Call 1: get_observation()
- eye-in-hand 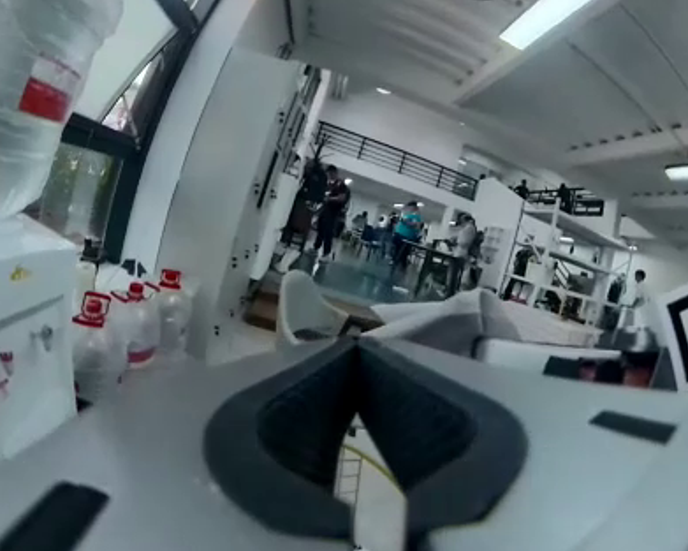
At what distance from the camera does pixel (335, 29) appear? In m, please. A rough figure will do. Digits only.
1.9

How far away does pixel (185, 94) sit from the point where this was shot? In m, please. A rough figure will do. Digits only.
1.2

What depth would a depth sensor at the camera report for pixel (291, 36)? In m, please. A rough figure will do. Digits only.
1.9

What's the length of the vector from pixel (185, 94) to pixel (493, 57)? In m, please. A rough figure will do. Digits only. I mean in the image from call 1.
2.5

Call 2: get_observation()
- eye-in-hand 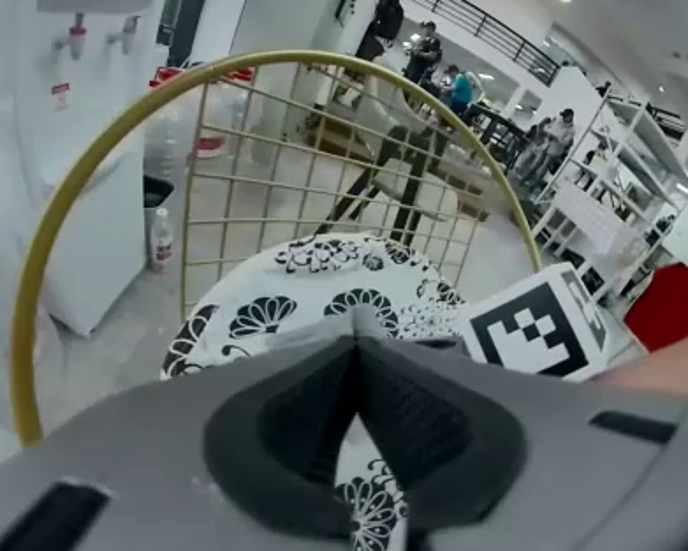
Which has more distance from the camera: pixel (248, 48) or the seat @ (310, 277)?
pixel (248, 48)

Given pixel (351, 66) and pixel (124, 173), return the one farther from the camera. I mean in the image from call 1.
pixel (351, 66)

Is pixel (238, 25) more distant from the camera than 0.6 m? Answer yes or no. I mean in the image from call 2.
Yes.

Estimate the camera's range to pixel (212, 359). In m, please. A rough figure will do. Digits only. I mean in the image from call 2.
0.2

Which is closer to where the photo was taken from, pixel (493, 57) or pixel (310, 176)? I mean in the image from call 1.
pixel (493, 57)

